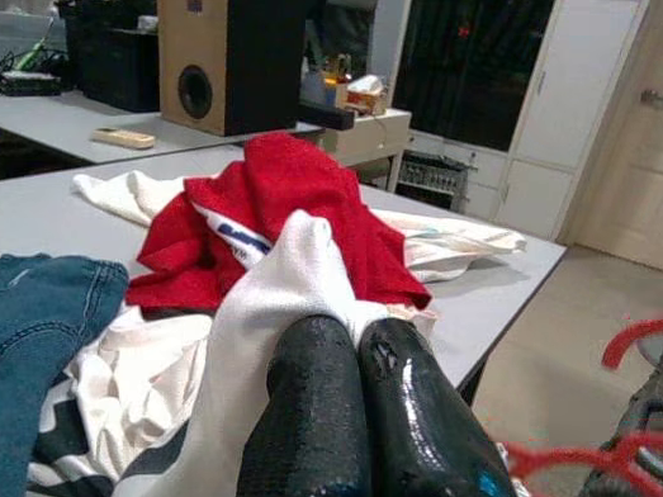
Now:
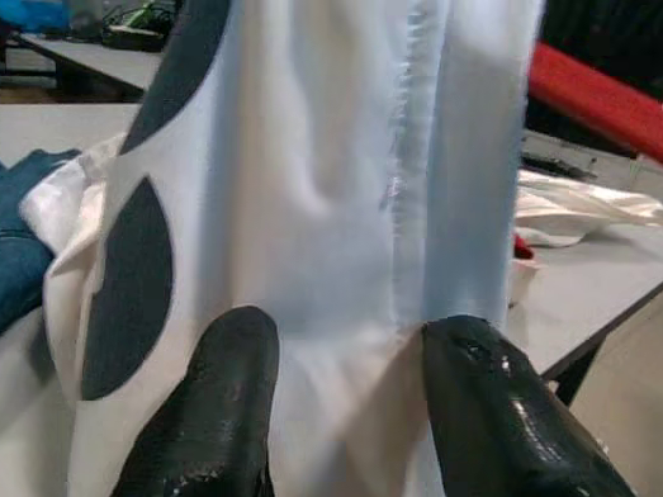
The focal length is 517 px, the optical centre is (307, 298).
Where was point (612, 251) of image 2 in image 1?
[491, 275]
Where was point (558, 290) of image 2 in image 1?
[453, 321]
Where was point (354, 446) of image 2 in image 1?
out of view
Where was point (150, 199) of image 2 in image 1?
hidden
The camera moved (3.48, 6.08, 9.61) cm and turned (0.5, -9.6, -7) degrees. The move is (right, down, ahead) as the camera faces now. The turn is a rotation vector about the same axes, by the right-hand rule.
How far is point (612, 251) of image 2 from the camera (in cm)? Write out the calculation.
In image 1: (491, 275)
Lens distortion: small
With the camera's turn undone = (491, 275) rotated by (-0.5, 9.6, 7) degrees = (597, 308)
Shift in y = 308 - 251 = 57 px
Pixels from centre = 308 - 298 = 10 px
Depth = (focal length * move down - pixels from centre * move ahead) / shift = (517 * 6.08 - 10 * 9.61) / 57 = (3143.36 - 96.1) / 57 = 3047.26 / 57 = 53.5 cm
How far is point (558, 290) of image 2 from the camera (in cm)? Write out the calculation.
In image 1: (453, 321)
Lens distortion: small
With the camera's turn undone = (453, 321) rotated by (-0.5, 9.6, 7) degrees = (547, 351)
Shift in y = 351 - 290 = 61 px
Pixels from centre = 351 - 298 = 53 px
Depth = (focal length * move down - pixels from centre * move ahead) / shift = (517 * 6.08 - 53 * 9.61) / 61 = (3143.36 - 509.33) / 61 = 2634.03 / 61 = 43.2 cm
